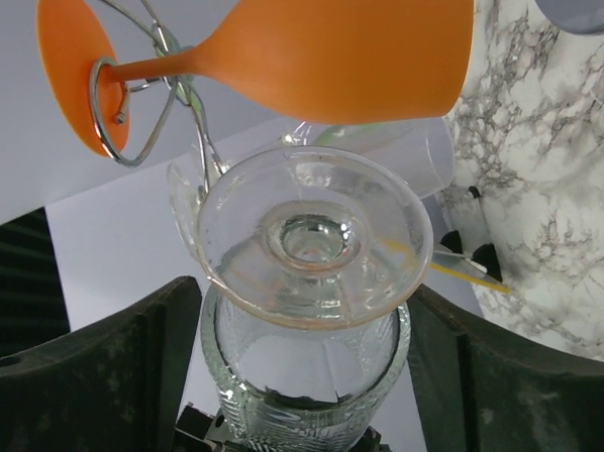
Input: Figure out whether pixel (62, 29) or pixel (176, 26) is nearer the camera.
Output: pixel (62, 29)
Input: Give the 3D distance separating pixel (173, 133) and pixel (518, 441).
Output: 96.6 cm
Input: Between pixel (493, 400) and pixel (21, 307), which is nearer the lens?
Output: pixel (493, 400)
